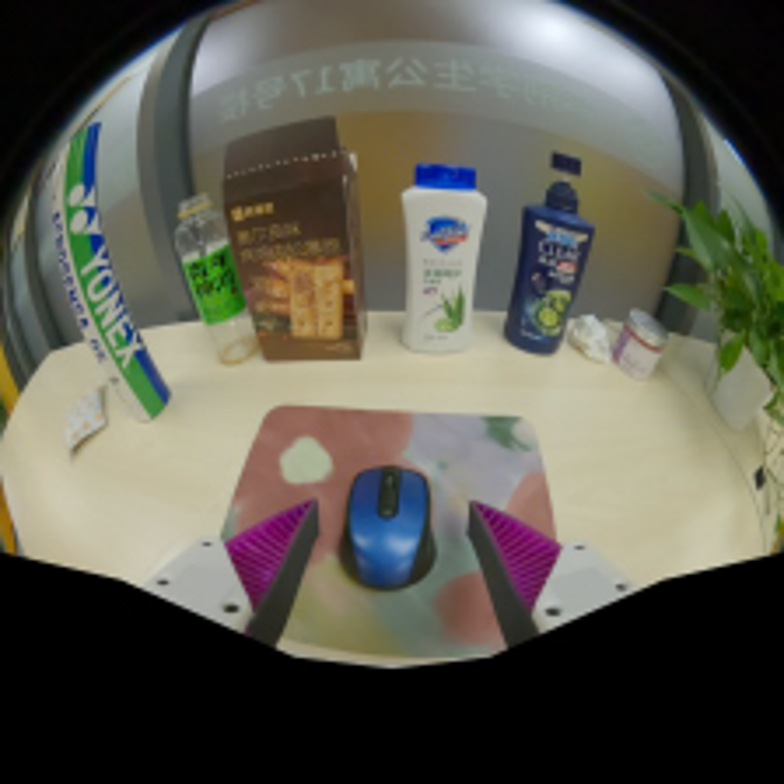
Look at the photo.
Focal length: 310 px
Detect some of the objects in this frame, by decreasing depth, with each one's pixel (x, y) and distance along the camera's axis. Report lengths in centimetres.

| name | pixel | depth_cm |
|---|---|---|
| crumpled white tissue | [589, 337] | 33.0 |
| small white jar | [638, 348] | 28.6 |
| colorful mouse pad | [299, 453] | 25.1 |
| dark blue pump bottle | [554, 239] | 24.3 |
| clear plastic bottle | [201, 239] | 23.7 |
| white body wash bottle | [442, 215] | 23.5 |
| brown cardboard box | [292, 190] | 20.7 |
| blue computer mouse | [386, 540] | 16.7 |

